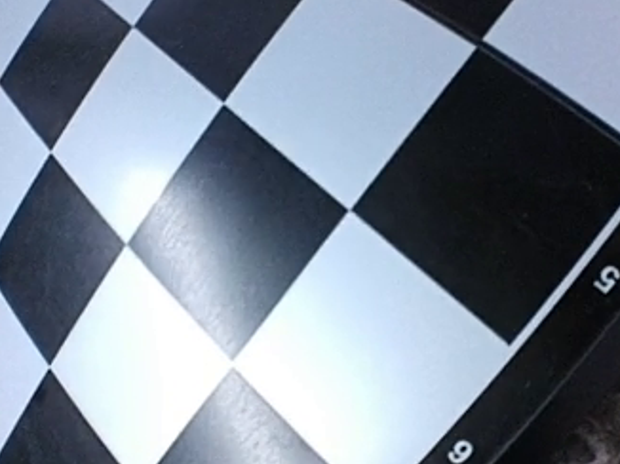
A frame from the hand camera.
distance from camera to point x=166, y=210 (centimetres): 11.5
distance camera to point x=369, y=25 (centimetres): 10.3
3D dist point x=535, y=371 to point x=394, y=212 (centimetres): 3.1
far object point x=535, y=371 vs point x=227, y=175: point x=227, y=175
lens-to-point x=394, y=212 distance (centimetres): 9.7
